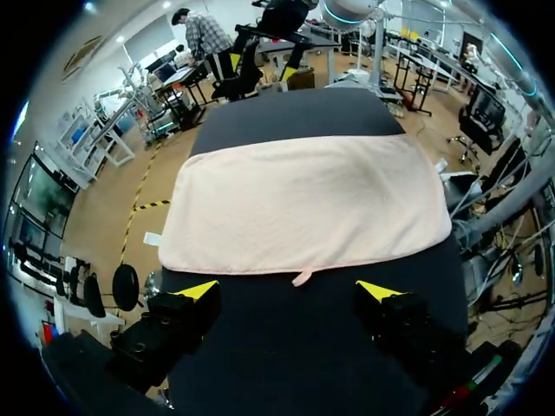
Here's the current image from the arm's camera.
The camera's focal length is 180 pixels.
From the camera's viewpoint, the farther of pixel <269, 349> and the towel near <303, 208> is the towel near <303, 208>.
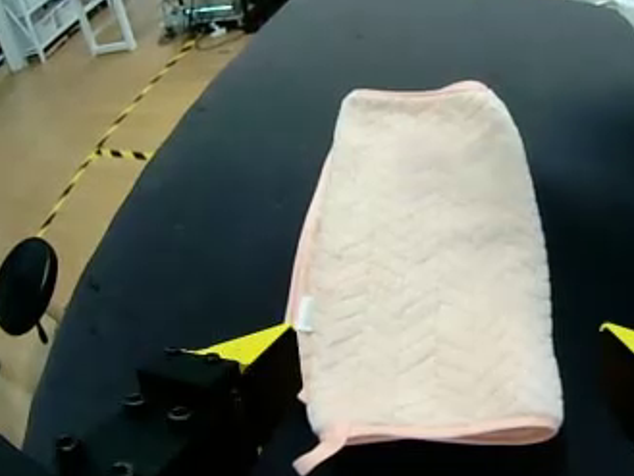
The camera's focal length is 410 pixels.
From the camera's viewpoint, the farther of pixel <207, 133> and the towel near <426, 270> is pixel <207, 133>.
